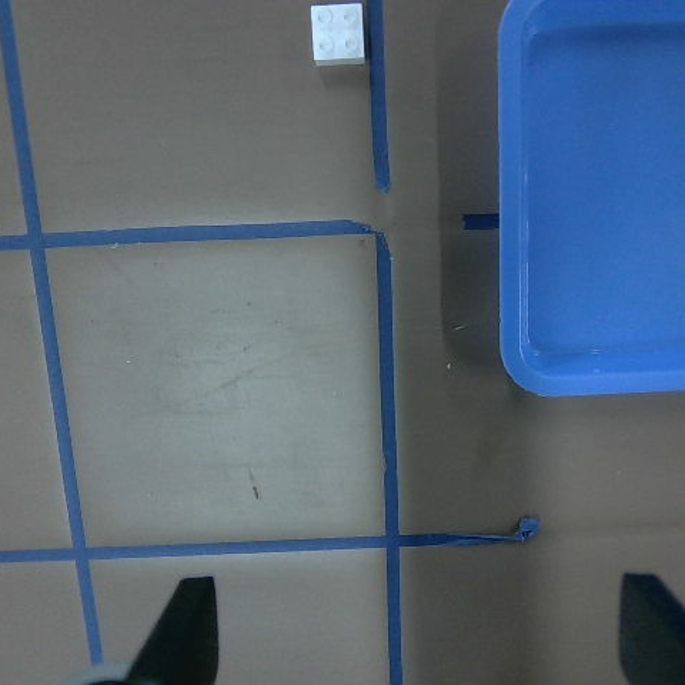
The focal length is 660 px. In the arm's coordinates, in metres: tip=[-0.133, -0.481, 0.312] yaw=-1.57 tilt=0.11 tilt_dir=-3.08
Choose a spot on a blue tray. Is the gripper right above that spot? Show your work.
Blue tray: at (662, 120)
Where the gripper would land: (384, 327)
Error right in the picture: about 0.187 m
Error up in the picture: about 0.140 m
Picture right, in the arm's axes = (cos(yaw), sin(yaw)) = (cos(-1.57), sin(-1.57)) = (0.001, -1.000)
Picture up, in the arm's axes = (-sin(yaw), cos(yaw)) = (1.000, 0.001)
Move = error right * picture right + error up * picture up = 0.187 * (0.001, -1.000) + 0.140 * (1.000, 0.001) = (0.140, -0.187) m
Goal = tip + move = (-0.133, -0.481) + (0.140, -0.187) = (0.007, -0.668) m
Length of the move = sqrt(0.140^2 + (-0.187)^2) = 0.234 m
Lined up (within 0.02 m)? 0.234 >= 0.02, so no
